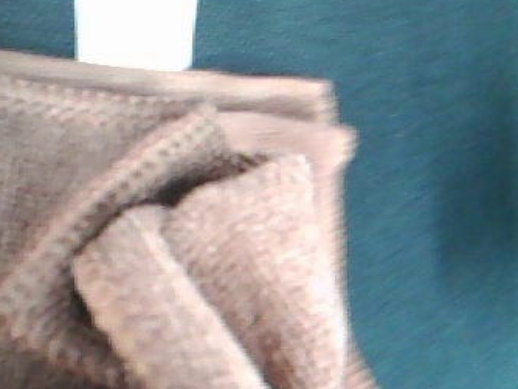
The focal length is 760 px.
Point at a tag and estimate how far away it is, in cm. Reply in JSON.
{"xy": [138, 8], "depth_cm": 19.2}
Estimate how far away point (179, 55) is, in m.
0.199
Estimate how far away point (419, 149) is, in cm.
25.8
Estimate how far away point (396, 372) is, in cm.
25.5
